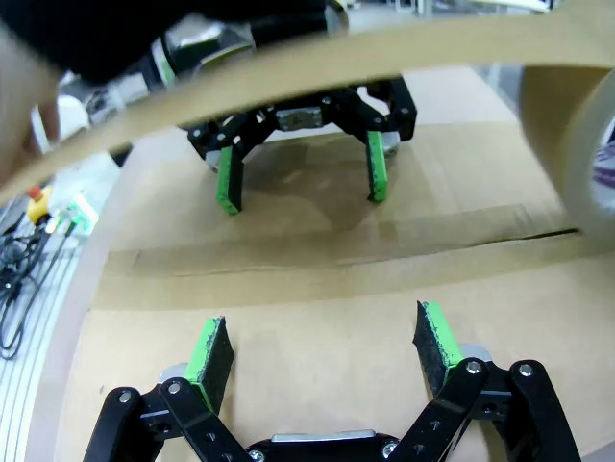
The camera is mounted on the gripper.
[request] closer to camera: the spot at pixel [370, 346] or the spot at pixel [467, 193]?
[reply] The spot at pixel [370, 346]
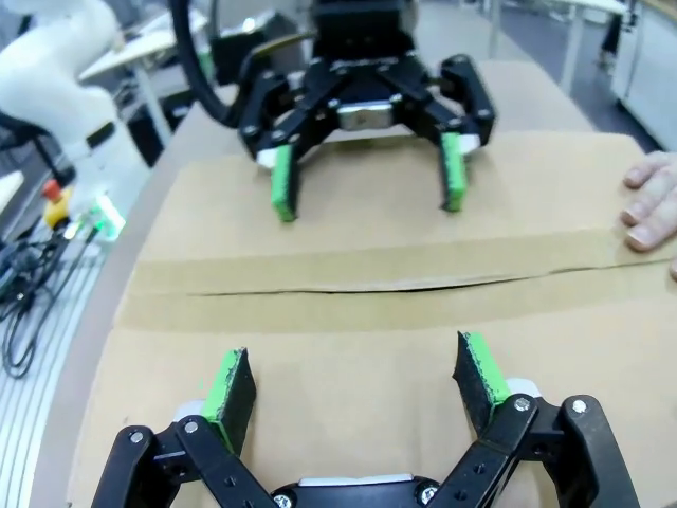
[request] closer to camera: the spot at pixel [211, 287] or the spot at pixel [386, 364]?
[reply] The spot at pixel [386, 364]
